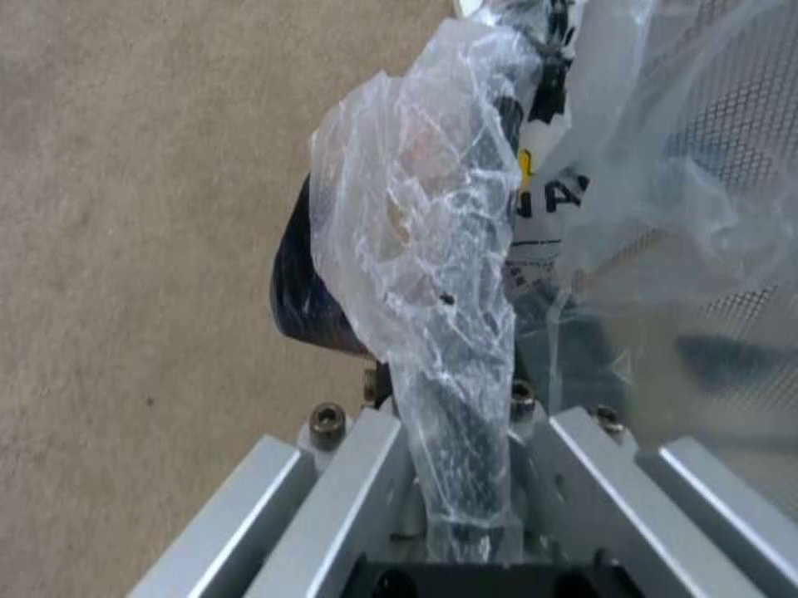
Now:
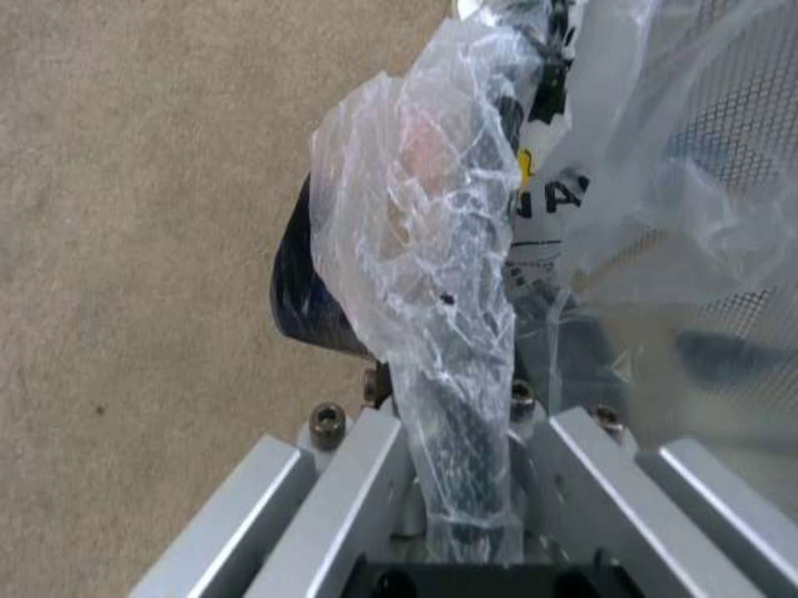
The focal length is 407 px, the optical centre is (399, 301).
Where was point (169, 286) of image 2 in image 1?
[205, 285]
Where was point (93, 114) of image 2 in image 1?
[126, 131]
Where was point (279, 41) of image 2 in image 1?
[293, 48]
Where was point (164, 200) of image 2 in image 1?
[195, 206]
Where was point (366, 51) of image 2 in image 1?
[375, 49]
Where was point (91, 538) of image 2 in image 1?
[149, 517]
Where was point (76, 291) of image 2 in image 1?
[121, 295]
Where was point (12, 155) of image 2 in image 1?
[56, 176]
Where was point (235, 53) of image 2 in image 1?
[252, 63]
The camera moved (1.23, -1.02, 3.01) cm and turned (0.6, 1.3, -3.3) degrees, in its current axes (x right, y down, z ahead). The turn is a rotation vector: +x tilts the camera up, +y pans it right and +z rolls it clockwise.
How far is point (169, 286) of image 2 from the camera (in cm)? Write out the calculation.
Match in image 1: (205, 285)
Lens distortion: small
With the camera's turn undone = (205, 285) rotated by (-0.6, -1.3, 3.3) degrees = (195, 278)
Parallax in x = 195 - 169 = 26 px
Pixels from centre = 195 - 399 = -204 px
Depth = (focal length · move right - pixels from centre · move ahead) / parallax = (407 · 1.23 - (-204) · 3.01) / 26 = (500.61 - (-614.04)) / 26 = 1114.65 / 26 = 42.9 cm
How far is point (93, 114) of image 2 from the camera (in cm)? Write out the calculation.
Match in image 1: (126, 131)
Lens distortion: small, but non-square pixels can throw off triangulation
Estimated depth ≈ 46.5 cm
